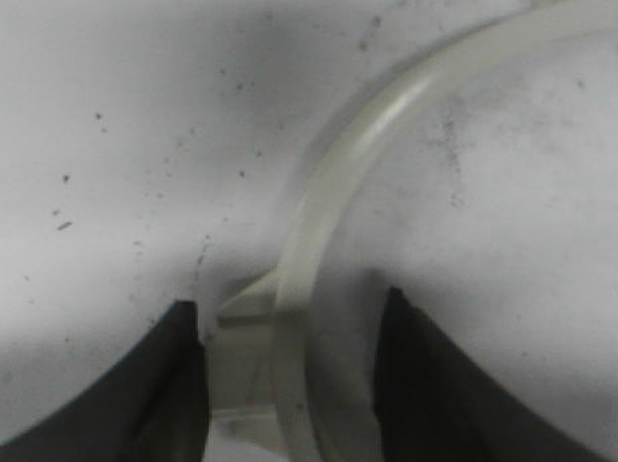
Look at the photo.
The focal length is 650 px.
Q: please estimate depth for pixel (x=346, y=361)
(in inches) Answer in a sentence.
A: Along the camera's viewing axis, pixel (x=346, y=361) is 5.3 in out.
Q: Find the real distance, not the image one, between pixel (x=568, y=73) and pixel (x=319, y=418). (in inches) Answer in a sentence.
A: The estimated distance from pixel (x=319, y=418) to pixel (x=568, y=73) is 3.3 in.
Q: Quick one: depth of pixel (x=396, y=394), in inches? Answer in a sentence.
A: Pixel (x=396, y=394) has a depth from the camera of 4.6 in.
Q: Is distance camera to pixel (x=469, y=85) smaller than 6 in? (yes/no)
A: Yes
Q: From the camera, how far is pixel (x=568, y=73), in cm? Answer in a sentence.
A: Measured from the camera, pixel (x=568, y=73) is 12.7 cm away.
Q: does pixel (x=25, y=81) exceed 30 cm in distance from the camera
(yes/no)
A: No
